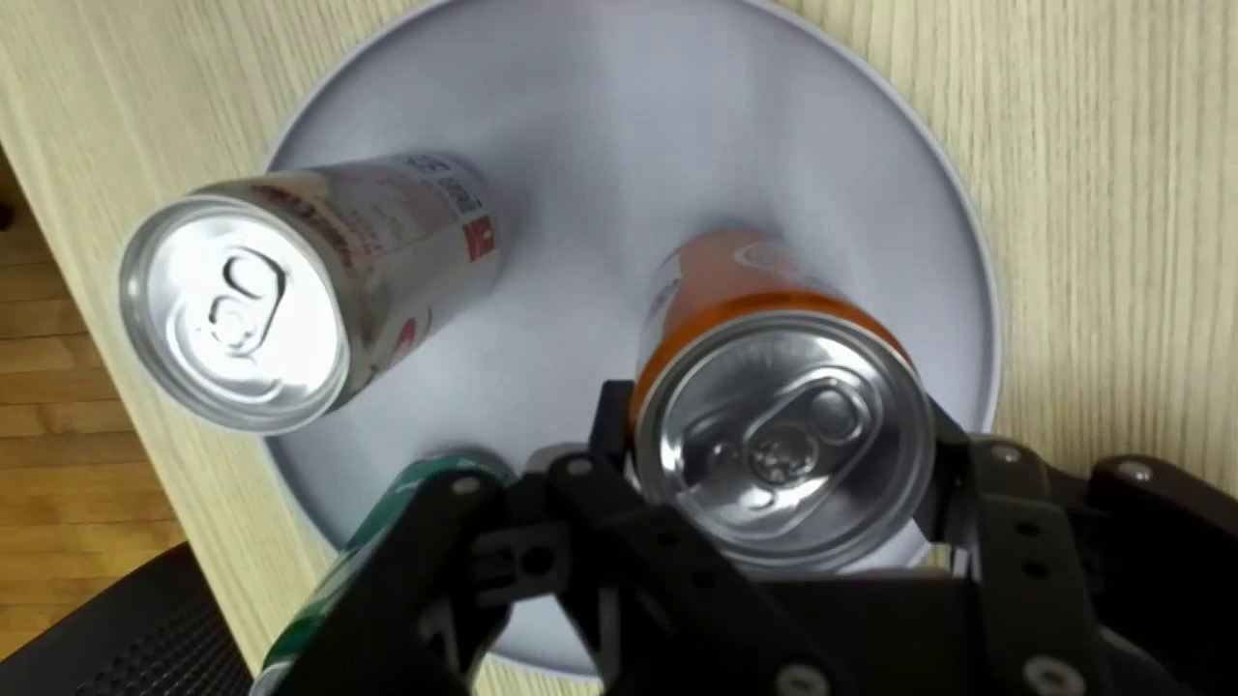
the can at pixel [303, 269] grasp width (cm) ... 5.0
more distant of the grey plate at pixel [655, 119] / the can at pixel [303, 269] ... grey plate
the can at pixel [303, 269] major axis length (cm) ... 10.8
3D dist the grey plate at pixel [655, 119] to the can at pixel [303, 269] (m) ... 0.125
